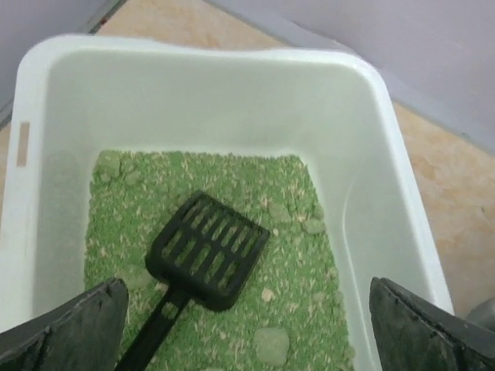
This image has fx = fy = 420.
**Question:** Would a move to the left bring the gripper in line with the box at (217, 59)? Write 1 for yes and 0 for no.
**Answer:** 1

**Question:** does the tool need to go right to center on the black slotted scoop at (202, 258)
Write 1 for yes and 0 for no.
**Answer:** 0

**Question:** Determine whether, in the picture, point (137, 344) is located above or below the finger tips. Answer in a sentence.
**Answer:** In the picture, point (137, 344) is below the finger tips.

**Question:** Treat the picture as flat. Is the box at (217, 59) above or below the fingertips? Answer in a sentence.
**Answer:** In the picture, the box at (217, 59) is above the fingertips.

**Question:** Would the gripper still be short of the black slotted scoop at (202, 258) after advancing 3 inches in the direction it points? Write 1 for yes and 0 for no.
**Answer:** 1

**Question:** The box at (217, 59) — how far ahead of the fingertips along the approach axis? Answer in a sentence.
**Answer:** In the gripper's forward direction, the gap from the tips to the box at (217, 59) measures 28.0 centimetres.

